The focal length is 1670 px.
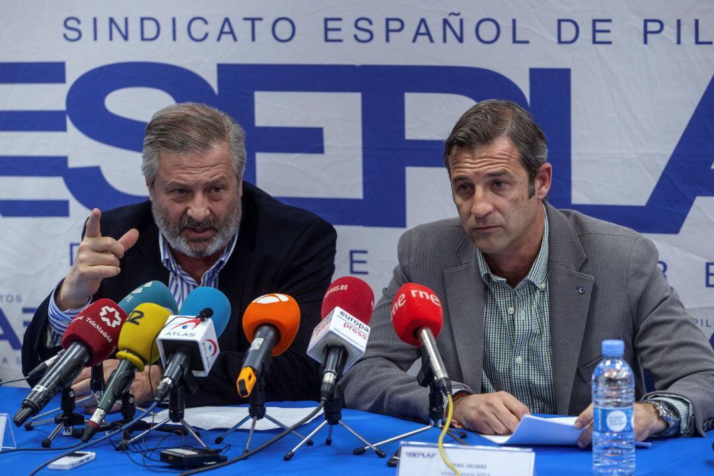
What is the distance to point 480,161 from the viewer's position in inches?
227

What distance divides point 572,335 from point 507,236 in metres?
0.41

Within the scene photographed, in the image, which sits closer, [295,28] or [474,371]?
[474,371]

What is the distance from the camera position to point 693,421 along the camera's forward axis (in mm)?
4762

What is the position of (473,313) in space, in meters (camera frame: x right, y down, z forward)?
(0.42, 0.27, 6.04)

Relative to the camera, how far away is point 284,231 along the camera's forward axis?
6.87 metres

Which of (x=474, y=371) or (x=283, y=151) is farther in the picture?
(x=283, y=151)

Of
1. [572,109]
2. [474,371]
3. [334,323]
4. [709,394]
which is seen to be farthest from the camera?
[572,109]

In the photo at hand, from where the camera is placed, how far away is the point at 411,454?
386 cm

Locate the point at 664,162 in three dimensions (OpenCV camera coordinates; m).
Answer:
(1.31, -0.32, 7.17)

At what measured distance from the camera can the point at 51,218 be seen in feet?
26.7

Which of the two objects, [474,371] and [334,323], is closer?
[334,323]

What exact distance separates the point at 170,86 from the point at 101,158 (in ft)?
1.62

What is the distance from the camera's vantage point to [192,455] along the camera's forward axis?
4.24m

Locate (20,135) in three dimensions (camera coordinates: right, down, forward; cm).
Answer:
(-163, -50, 812)

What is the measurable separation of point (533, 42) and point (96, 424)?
12.3 feet

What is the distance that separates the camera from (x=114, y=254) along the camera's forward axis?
5613 mm

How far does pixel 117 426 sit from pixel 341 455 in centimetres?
77

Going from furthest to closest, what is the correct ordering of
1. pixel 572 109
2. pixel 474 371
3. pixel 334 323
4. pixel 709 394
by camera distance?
pixel 572 109, pixel 474 371, pixel 709 394, pixel 334 323

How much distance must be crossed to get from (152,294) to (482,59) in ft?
9.32

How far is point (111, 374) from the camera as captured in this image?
4.21 metres

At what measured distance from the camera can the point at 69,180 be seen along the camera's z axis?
318 inches

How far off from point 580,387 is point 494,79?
197 centimetres
